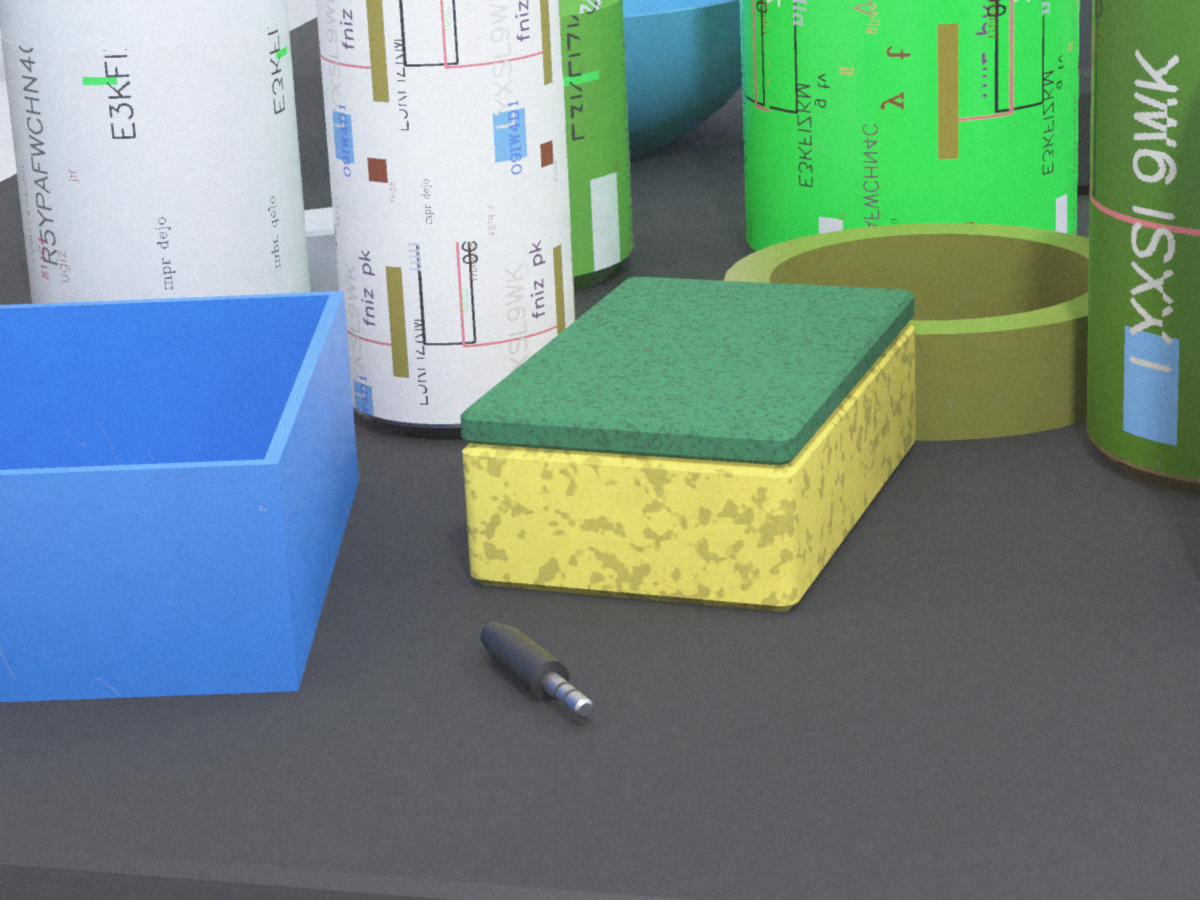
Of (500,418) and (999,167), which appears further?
(999,167)

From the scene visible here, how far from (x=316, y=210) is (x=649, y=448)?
0.24 m

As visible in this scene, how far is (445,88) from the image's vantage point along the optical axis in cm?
57.0

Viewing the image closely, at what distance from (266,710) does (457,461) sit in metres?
0.13

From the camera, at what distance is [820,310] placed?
0.56m

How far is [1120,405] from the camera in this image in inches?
21.61

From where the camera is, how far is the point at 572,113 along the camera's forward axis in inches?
27.20

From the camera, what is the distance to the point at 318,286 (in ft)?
2.28

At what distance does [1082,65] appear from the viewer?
0.79 meters

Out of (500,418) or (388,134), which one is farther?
(388,134)

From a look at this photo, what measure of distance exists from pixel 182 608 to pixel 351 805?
2.31 inches

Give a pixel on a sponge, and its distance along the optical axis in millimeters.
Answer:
(692, 442), 488 millimeters

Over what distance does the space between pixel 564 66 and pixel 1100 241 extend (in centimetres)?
18.6

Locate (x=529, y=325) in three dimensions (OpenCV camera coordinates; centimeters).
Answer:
(-1.6, -2.7, 59.3)

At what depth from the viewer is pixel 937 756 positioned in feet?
1.43

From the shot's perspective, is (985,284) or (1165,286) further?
(985,284)

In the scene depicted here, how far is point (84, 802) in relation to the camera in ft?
1.42

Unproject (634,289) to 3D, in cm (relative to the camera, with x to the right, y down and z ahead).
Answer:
(0.7, -3.5, 57.9)
